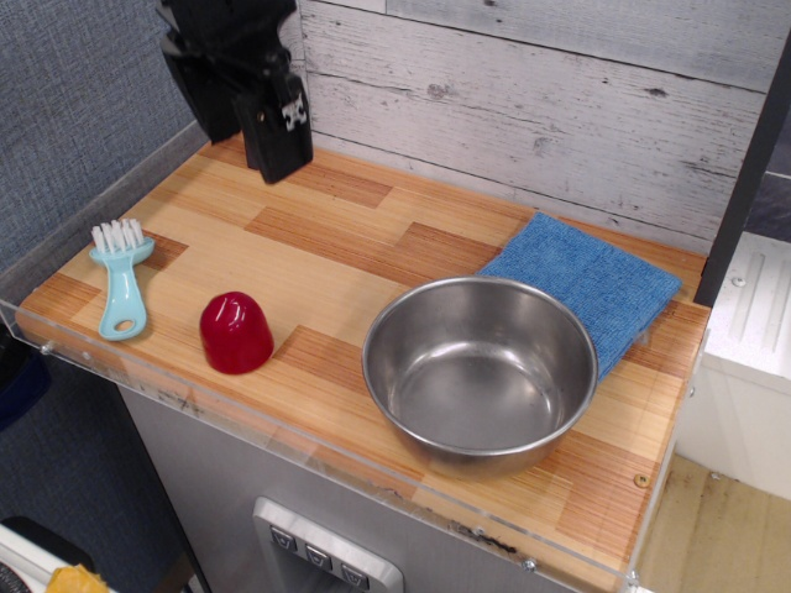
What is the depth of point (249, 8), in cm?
31.9
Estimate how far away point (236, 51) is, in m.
0.313
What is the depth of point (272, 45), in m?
0.312
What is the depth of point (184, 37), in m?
0.330
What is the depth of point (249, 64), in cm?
30.4
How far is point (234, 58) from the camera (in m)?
0.310
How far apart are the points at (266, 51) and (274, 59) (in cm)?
0.9
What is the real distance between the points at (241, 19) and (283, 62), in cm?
3.6
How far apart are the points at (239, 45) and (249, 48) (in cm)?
0.7
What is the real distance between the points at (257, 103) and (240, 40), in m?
0.030
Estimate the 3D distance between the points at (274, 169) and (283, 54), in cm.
5.6
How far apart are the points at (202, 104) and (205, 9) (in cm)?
7.2
